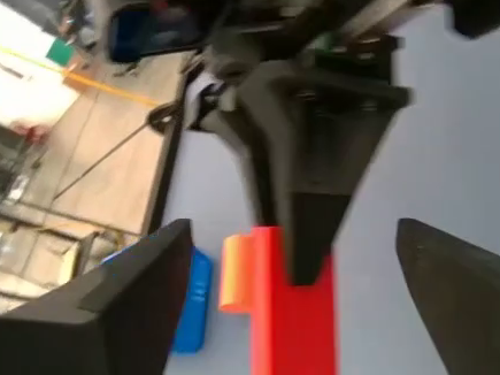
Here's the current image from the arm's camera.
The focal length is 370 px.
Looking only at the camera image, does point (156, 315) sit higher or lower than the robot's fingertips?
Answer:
lower
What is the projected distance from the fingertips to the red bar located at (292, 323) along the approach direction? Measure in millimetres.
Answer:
20
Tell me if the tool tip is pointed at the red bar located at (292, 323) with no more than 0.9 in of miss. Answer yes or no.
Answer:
no
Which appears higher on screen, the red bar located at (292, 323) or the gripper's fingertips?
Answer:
the gripper's fingertips
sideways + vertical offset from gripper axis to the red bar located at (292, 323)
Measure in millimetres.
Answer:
right: 1; down: 50
